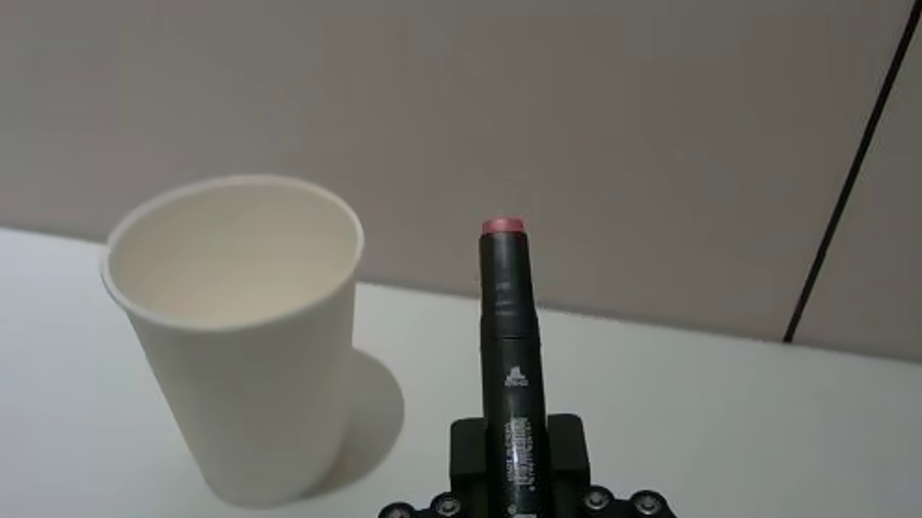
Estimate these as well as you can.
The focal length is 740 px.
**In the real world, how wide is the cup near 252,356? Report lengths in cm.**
about 7.8 cm

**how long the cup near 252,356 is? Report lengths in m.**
about 0.125 m

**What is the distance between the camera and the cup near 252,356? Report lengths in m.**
about 0.237 m

